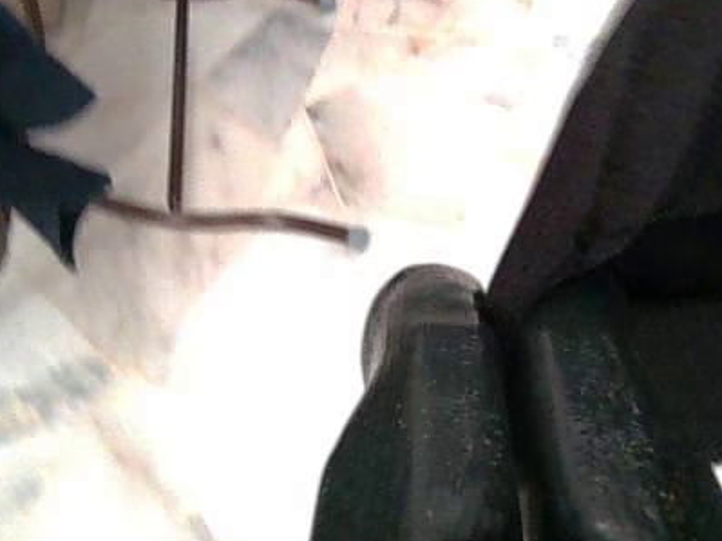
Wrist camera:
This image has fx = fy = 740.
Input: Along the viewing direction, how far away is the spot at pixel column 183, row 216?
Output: 33.7 inches
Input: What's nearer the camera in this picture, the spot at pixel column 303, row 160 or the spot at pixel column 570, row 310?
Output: The spot at pixel column 570, row 310
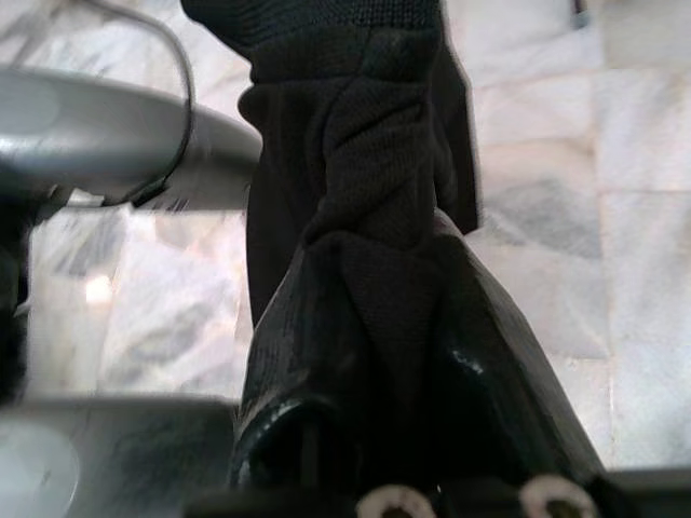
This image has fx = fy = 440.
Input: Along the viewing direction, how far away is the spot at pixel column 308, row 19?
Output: 3.0 inches
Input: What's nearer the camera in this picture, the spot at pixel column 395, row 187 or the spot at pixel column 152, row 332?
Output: The spot at pixel column 395, row 187
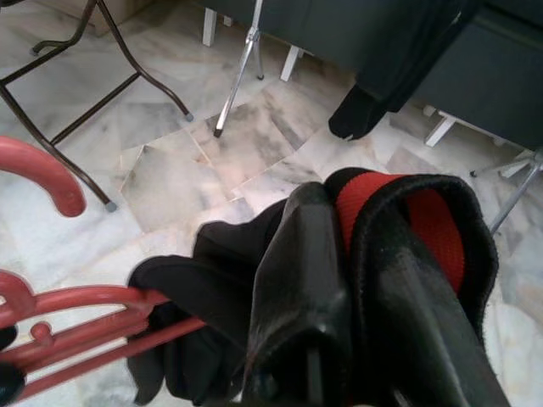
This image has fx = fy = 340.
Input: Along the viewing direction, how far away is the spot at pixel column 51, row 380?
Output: 8.3 inches
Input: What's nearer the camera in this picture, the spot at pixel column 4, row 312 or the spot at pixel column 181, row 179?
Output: The spot at pixel column 4, row 312
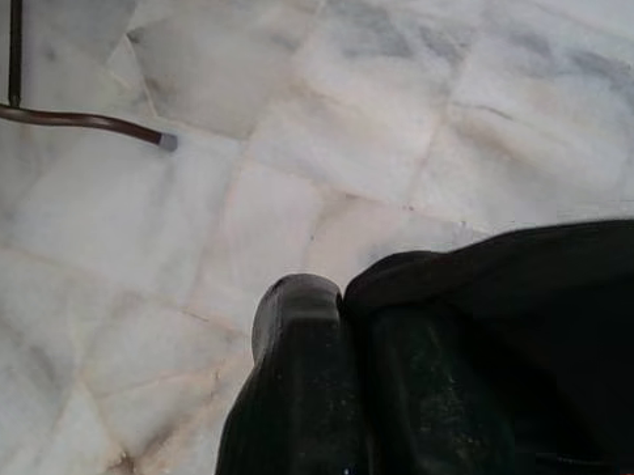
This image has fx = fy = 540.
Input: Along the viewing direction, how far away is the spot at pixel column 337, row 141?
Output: 32.7 inches
